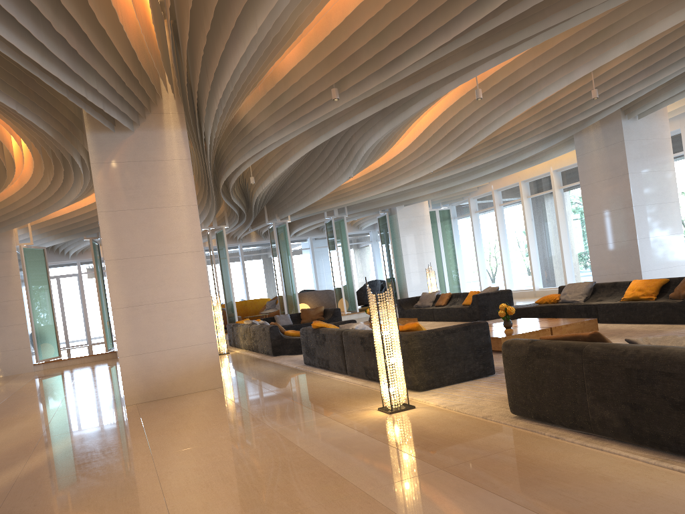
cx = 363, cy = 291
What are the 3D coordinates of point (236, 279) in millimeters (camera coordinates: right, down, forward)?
(-5428, -508, 25438)

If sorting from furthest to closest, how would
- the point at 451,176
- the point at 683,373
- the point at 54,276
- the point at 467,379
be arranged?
the point at 54,276 > the point at 451,176 > the point at 467,379 > the point at 683,373

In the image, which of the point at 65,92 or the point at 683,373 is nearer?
the point at 683,373

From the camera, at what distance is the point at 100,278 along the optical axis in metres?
17.0

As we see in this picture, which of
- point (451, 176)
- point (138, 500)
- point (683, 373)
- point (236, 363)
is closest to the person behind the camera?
point (683, 373)

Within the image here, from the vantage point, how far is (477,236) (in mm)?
20304

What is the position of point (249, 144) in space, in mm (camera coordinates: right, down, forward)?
(-1885, -2432, 9818)

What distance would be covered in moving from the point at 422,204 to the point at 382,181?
5.10m

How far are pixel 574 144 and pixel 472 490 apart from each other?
10.8 m

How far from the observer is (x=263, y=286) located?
85.0ft

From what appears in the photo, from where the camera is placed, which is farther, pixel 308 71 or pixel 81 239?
pixel 81 239

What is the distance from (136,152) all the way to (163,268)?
5.09 ft

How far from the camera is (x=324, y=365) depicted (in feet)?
26.9

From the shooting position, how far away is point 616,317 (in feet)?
29.1

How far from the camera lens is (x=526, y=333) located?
300 inches

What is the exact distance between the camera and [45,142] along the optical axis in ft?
27.0

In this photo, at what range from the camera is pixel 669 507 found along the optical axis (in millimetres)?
2576

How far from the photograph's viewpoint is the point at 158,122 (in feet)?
25.9

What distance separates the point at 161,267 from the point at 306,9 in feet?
12.4

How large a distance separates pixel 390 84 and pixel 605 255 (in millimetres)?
6776

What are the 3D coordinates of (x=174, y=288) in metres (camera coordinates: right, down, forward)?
(-2.51, -0.04, 7.88)

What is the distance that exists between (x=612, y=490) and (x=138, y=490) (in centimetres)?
289
